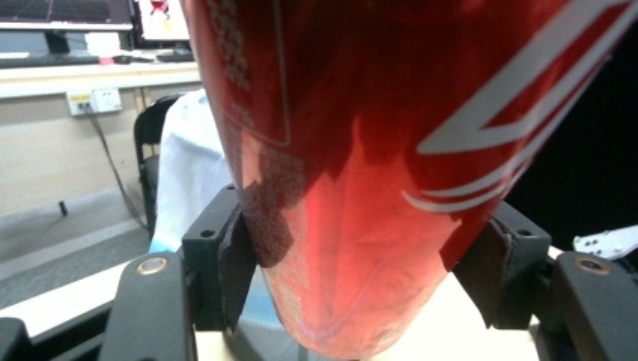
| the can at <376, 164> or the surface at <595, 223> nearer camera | the can at <376, 164> |
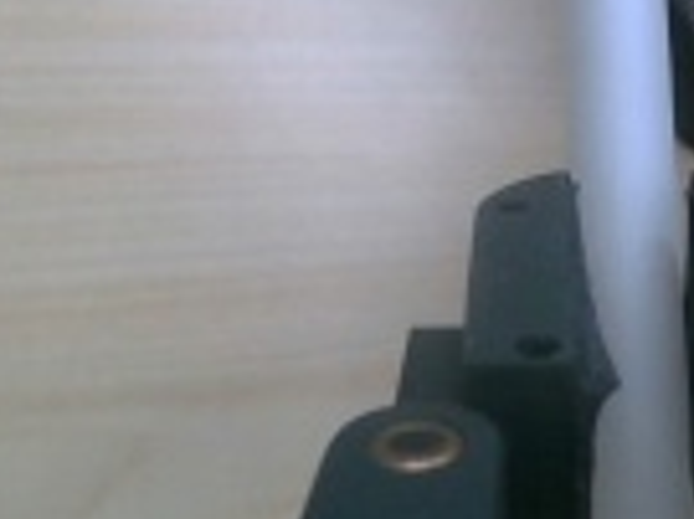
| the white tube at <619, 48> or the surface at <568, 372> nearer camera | the surface at <568, 372> |
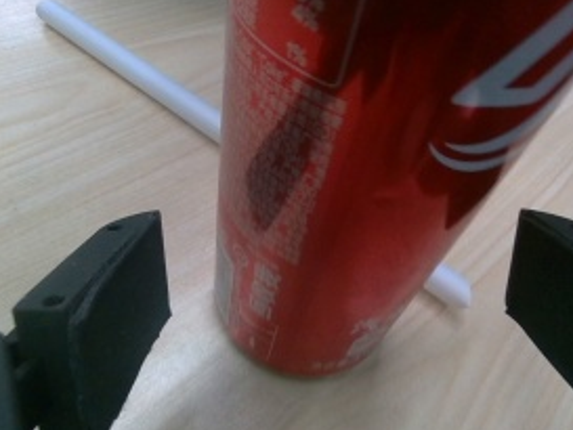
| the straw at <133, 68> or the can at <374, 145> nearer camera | the can |
